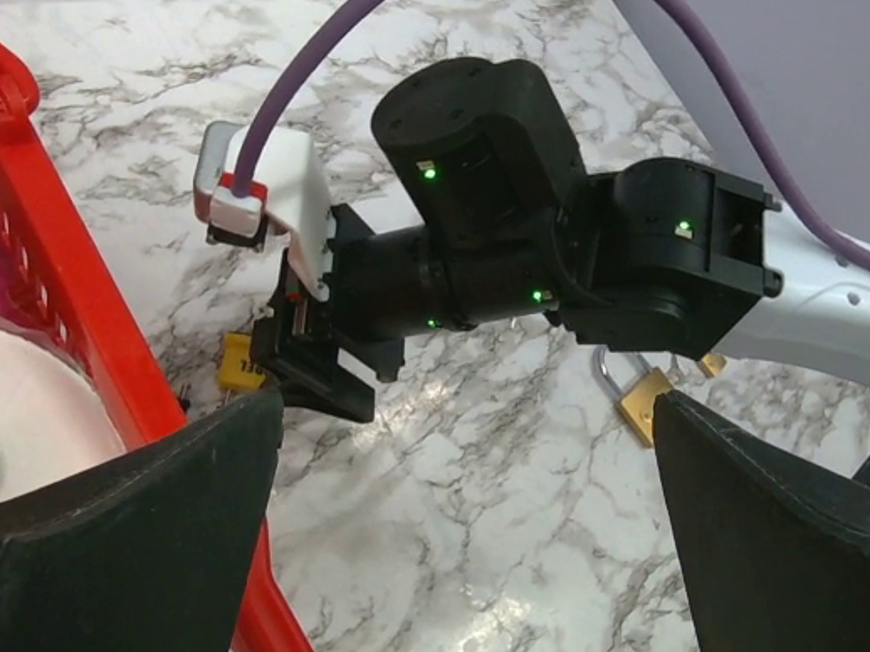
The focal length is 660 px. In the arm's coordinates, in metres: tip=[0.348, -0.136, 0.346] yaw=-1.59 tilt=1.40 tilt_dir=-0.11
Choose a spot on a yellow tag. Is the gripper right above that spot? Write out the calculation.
Yellow tag: at (241, 377)
Where the gripper would land: (238, 582)
Offset right in the picture: about -0.024 m
Offset up in the picture: about 0.122 m
Picture right, in the arm's axes = (cos(yaw), sin(yaw)) = (cos(-1.59), sin(-1.59)) = (-0.019, -1.000)
Picture up, in the arm's axes = (-sin(yaw), cos(yaw)) = (1.000, -0.019)
Move = offset right * picture right + offset up * picture up = -0.024 * (-0.019, -1.000) + 0.122 * (1.000, -0.019) = (0.122, 0.022) m
Goal = tip + move = (0.348, -0.136) + (0.122, 0.022) = (0.470, -0.114) m
Distance to move = sqrt(0.122^2 + 0.022^2) = 0.124 m
Lined up (within 0.02 m)? 0.124 >= 0.02, so no
